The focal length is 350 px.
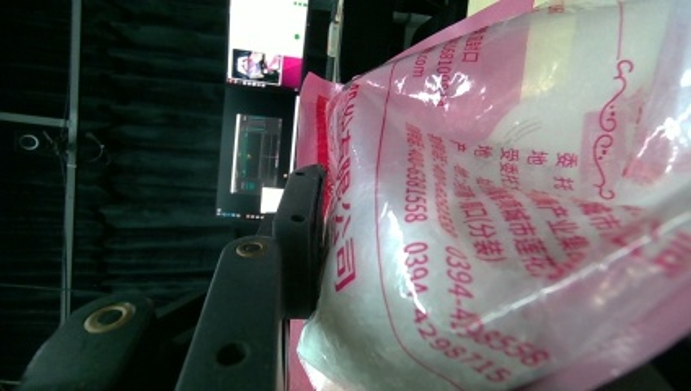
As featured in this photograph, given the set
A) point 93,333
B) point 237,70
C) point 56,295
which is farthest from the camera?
point 56,295

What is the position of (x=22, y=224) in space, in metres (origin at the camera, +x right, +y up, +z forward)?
(-1.853, -0.168, 2.015)

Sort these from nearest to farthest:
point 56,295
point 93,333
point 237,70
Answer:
point 93,333 < point 237,70 < point 56,295

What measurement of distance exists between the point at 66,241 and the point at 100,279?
0.289 meters

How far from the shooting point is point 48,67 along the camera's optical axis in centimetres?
191.5

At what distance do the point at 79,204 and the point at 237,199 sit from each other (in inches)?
38.85

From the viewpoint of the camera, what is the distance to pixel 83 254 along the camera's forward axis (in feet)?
6.671

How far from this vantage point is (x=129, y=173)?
198.0 cm

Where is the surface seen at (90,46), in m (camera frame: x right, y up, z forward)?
(-1.379, 0.809, 1.904)

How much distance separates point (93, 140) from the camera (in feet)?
6.434

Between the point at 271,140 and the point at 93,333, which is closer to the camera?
the point at 93,333

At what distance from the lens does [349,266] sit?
0.250ft

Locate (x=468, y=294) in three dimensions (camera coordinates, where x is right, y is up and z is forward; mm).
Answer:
(22, -18, 62)

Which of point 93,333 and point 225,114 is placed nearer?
point 93,333

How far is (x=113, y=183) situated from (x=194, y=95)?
687mm

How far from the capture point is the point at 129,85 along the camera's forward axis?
1929 millimetres

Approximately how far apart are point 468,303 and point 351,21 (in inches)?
50.29

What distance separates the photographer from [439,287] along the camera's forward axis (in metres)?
0.064

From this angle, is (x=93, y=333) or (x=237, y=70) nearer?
(x=93, y=333)

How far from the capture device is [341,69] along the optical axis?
1212mm

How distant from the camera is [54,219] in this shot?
2.017m

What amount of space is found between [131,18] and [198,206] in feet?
3.518

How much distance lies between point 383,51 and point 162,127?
134.4 centimetres
